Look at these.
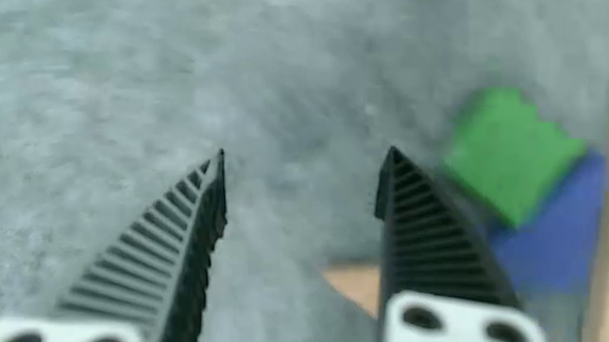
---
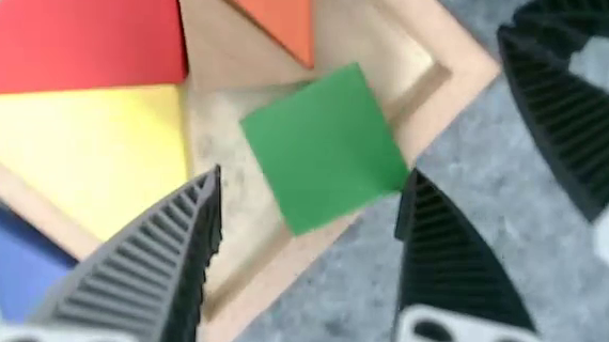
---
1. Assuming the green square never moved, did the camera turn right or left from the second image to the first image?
Left.
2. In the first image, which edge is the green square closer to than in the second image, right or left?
Right.
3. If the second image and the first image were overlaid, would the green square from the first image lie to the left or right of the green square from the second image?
Right.
